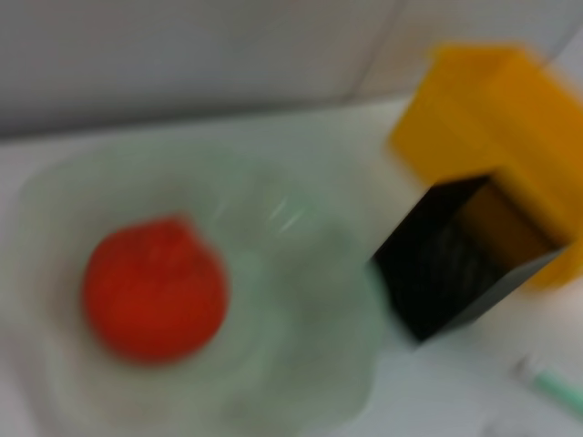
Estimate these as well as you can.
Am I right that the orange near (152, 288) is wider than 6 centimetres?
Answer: yes
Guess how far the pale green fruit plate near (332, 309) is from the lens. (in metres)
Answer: approx. 0.361 metres
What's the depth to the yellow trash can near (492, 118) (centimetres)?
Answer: approx. 45.6 centimetres
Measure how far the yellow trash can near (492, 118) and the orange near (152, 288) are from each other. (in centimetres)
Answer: approx. 31.6 centimetres
